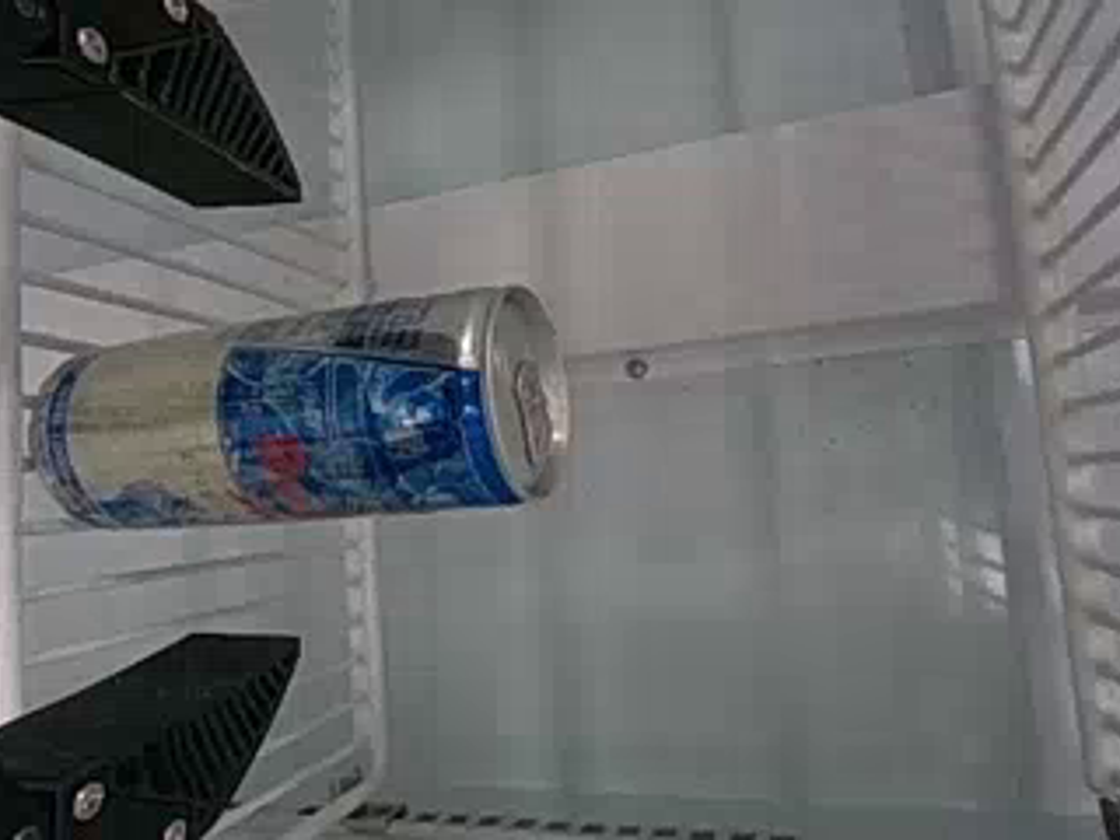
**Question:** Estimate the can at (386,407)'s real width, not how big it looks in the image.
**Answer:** approximately 47 mm

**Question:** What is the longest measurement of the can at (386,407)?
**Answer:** approximately 139 mm

